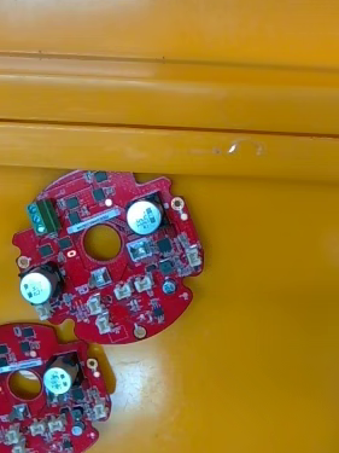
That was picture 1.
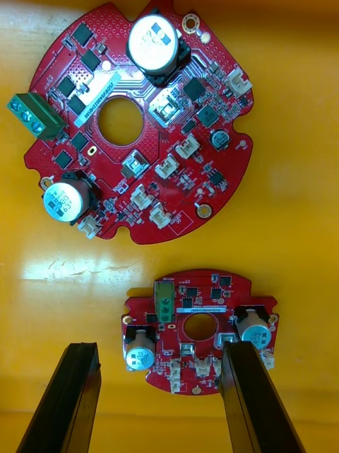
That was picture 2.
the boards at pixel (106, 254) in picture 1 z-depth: 0.243 m
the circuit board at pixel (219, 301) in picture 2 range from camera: 0.157 m
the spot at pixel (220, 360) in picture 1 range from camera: 0.266 m
